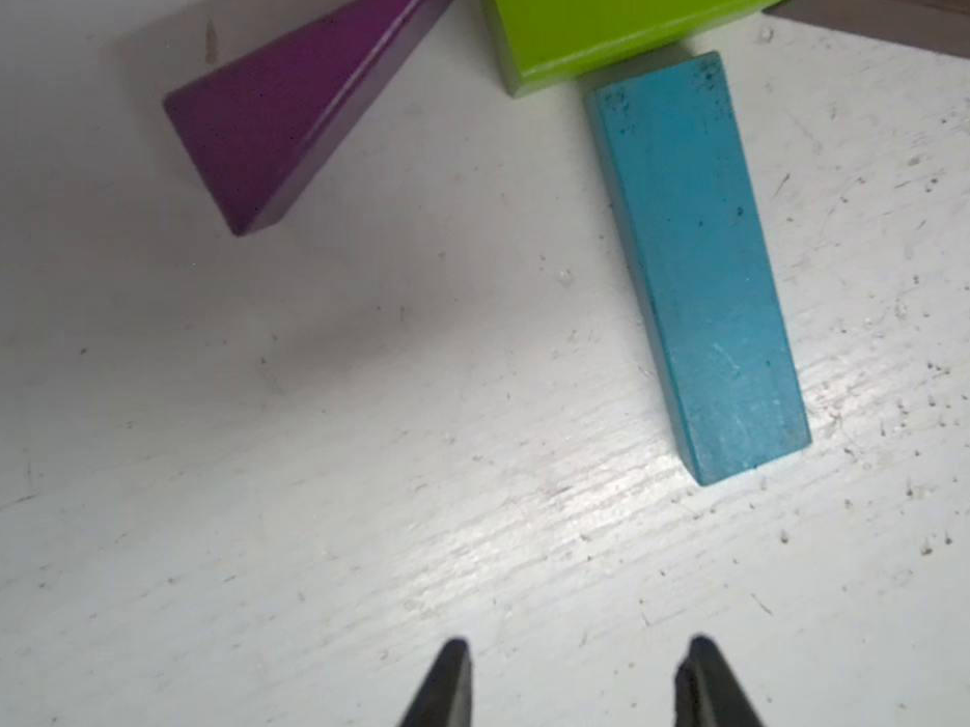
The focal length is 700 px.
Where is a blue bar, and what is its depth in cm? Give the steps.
Pixel: (665, 126)
Endpoints: (651, 72), (756, 466)
Span in the image = √((756 - 651)² + (466 - 72)²) = 408 px
Actual span ≈ 8.9 cm
Depth = focal length · actual span / span in the image = 700 · 8.9 / 408 = 15.3 cm
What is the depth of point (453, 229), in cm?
16.4
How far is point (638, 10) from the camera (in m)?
0.135
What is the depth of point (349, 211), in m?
0.159
